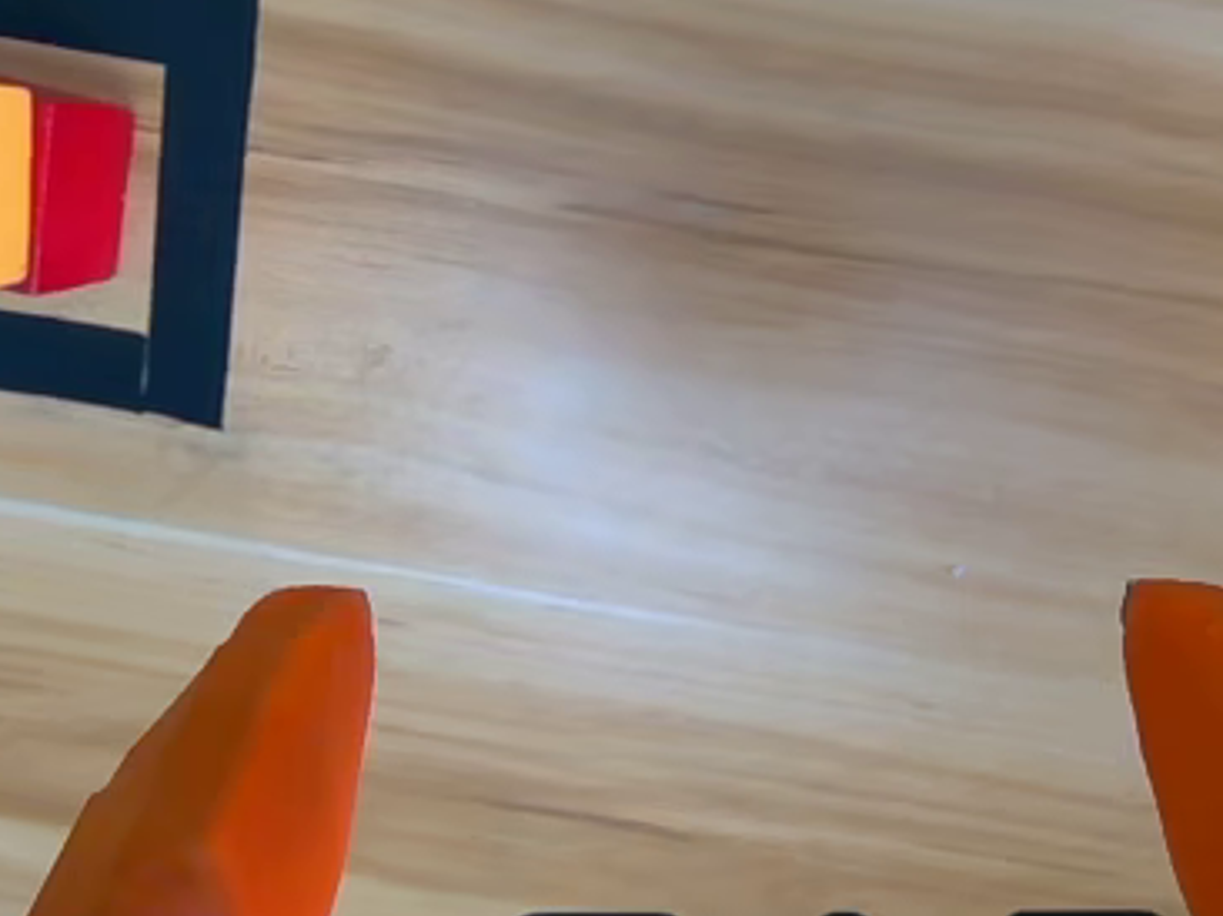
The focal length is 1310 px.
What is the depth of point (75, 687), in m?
0.345
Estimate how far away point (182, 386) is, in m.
0.319
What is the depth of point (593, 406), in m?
0.321
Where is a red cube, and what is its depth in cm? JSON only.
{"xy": [78, 138], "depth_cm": 27.5}
